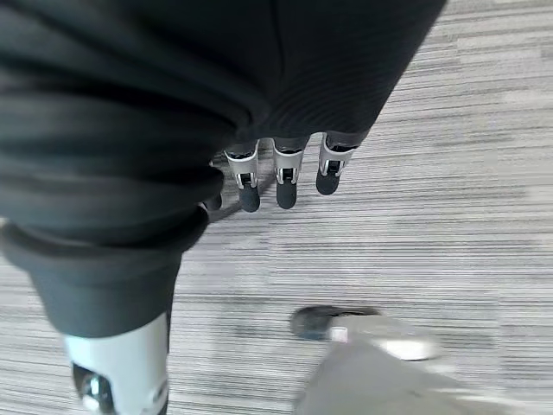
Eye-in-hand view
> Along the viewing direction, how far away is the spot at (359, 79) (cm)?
7.3cm
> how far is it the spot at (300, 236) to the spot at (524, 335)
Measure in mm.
456mm
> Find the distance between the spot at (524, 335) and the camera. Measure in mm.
505mm
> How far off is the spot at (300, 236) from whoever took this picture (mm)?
582mm
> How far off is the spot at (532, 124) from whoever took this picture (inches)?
21.4in
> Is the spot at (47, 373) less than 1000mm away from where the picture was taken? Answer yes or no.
Yes
